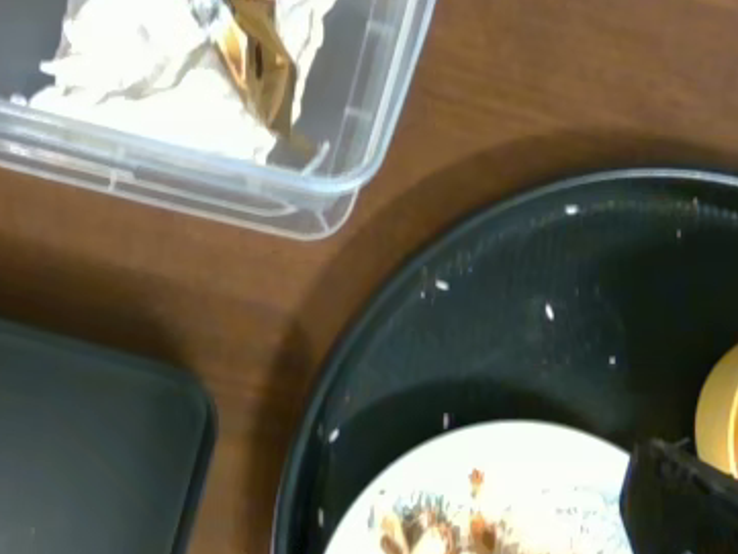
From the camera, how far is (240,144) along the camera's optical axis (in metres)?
0.307

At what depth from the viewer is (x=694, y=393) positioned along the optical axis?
33.5 cm

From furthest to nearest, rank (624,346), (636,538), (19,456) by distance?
(624,346), (19,456), (636,538)

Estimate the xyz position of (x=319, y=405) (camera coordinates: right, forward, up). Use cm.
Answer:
(-2.3, 30.5, -5.8)

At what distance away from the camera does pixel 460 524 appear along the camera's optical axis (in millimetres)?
309

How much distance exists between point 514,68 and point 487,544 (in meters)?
0.231

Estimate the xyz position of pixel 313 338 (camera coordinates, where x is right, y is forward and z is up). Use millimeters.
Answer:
(-27, 320, -29)

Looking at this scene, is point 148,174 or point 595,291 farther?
point 595,291

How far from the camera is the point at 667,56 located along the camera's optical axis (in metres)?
0.356

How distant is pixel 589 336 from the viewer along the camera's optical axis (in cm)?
33.3

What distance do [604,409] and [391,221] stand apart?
135mm

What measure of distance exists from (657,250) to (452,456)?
0.471 ft

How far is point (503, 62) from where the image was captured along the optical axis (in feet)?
1.135

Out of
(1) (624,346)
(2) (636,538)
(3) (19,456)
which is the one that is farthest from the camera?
(1) (624,346)

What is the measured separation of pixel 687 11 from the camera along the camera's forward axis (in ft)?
1.180

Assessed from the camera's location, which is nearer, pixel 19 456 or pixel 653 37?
pixel 19 456

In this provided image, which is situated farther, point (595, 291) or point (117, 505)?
point (595, 291)

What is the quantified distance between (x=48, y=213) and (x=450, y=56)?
0.218m

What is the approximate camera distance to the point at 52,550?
294mm

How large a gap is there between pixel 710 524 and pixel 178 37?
0.290 metres

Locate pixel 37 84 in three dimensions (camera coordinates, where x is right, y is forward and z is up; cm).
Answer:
(-16.4, 31.0, 9.5)

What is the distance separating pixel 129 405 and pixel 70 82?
0.155 metres

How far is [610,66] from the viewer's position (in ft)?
1.154
